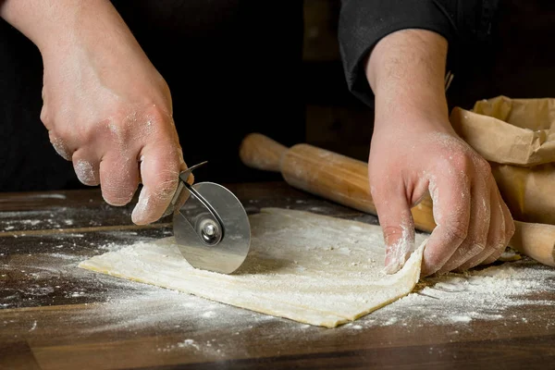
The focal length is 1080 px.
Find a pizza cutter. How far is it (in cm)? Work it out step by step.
Pixel: (209, 225)
Endpoints: (181, 172), (233, 270)
Apparent size = sqrt((233 - 181)^2 + (270 - 172)^2) = 111 px
Real size: about 9.4 cm
Distance = focal length * real size / apparent size = 1080 * 9.4 / 111 = 91.5 cm
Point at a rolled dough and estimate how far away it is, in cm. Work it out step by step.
Pixel: (281, 269)
Endpoints: (81, 266), (417, 272)
Apparent size = sqrt((417 - 81)^2 + (272 - 266)^2) = 336 px
Real size: about 28.7 cm
Distance = focal length * real size / apparent size = 1080 * 28.7 / 336 = 92.2 cm
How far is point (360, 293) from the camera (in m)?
0.865
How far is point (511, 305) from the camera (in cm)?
85.3
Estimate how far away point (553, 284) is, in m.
0.912
